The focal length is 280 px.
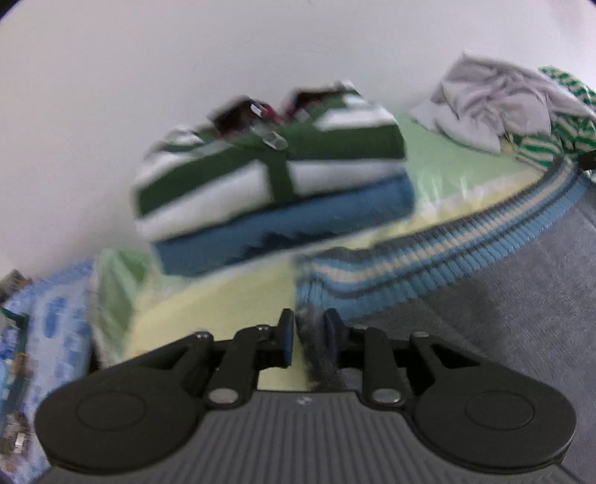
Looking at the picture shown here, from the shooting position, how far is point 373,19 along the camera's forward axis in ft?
0.884

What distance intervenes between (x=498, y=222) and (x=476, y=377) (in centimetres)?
20.8

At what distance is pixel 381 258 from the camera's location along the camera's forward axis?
0.218m

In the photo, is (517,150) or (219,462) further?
(517,150)

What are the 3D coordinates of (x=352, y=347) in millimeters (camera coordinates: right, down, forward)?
(16, 35, 94)

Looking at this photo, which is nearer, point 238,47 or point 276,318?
point 276,318

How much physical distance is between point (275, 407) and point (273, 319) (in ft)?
0.483

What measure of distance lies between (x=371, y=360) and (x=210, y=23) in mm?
383

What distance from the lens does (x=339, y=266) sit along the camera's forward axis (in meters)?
0.220

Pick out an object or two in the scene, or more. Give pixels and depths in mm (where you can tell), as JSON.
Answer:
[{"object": "bed sheet", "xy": [223, 293], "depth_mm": 229}, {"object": "blue garment", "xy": [279, 222]}, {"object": "grey knit sweater", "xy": [502, 298], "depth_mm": 160}]

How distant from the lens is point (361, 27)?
277 mm

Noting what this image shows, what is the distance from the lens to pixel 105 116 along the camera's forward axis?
288 mm

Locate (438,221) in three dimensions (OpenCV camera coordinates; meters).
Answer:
(0.120, -0.025, 0.235)

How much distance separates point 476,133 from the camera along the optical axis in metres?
0.286

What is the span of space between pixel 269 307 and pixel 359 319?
0.227 feet

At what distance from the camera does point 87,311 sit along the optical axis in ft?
0.940

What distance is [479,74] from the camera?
25.1 centimetres
